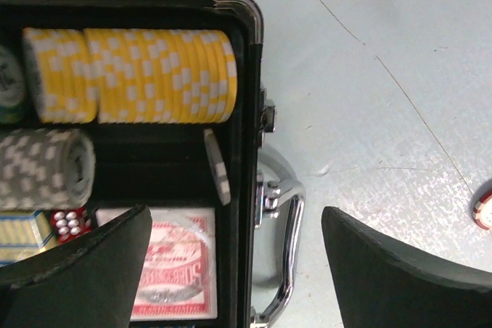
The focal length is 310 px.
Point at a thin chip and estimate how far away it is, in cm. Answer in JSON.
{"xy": [214, 152], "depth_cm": 14.4}
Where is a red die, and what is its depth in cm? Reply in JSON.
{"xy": [70, 221], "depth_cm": 17.1}
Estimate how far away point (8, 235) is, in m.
0.172
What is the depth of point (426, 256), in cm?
8.5
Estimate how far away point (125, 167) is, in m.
0.176
